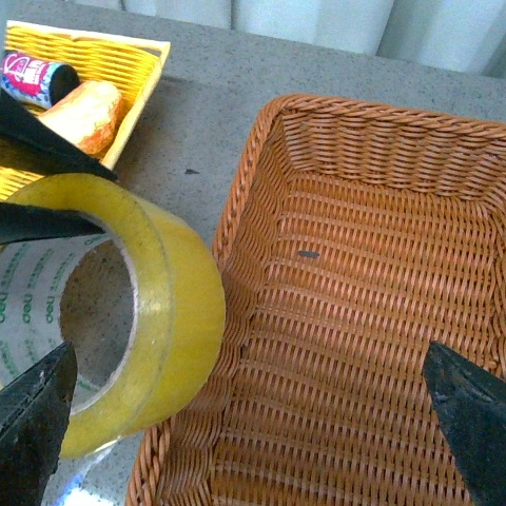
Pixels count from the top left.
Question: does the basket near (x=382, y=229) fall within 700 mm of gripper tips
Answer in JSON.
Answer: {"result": true}

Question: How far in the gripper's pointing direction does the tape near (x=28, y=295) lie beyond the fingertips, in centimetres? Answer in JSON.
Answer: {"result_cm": 9}

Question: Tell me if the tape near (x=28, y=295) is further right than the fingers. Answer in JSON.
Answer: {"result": false}

